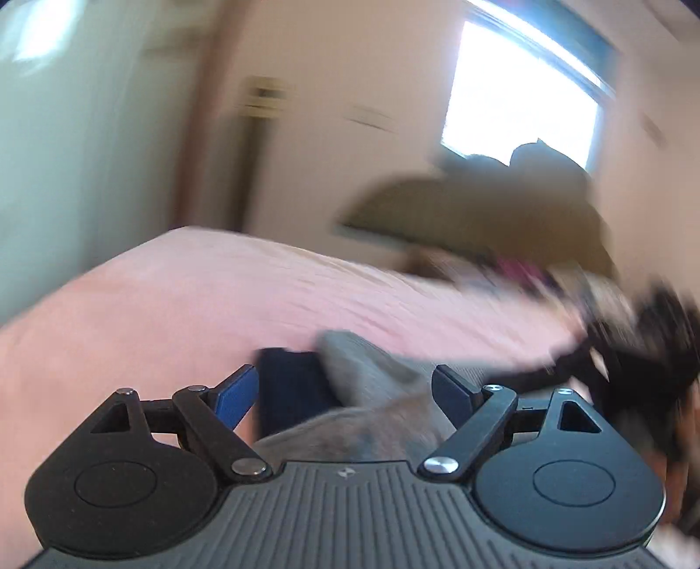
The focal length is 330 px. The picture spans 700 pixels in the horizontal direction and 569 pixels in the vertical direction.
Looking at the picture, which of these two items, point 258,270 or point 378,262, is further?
point 378,262

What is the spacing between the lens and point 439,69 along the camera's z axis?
4.253 feet

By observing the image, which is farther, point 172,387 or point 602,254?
point 602,254

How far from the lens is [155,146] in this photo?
935 mm

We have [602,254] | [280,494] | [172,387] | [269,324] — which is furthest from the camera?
[602,254]

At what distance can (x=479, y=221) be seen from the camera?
1539 millimetres

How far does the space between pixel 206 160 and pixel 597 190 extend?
2304 millimetres

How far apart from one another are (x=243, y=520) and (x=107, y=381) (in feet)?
0.821

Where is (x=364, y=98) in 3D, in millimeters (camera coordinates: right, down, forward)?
(87, -892, 1316)

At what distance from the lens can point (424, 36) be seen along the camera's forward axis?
3.997ft

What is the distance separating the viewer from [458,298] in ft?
2.446

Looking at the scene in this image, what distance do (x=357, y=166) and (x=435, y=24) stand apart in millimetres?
899

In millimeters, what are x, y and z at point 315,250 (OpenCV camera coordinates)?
(-141, -197, 1531)

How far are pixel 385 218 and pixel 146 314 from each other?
1.294 m

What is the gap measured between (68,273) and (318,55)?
1338 mm

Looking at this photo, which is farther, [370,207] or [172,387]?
[370,207]

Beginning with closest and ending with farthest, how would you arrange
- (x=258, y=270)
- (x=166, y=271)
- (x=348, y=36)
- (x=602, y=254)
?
(x=166, y=271), (x=258, y=270), (x=348, y=36), (x=602, y=254)

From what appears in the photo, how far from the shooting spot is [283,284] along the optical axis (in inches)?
20.89

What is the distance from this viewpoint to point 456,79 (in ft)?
4.391

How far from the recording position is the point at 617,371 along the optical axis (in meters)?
0.124

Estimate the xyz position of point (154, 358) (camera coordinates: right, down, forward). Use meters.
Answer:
(-0.177, 0.061, 0.264)

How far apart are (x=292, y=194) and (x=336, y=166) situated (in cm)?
23.8

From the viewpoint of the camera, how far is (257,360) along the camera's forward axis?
0.968 feet
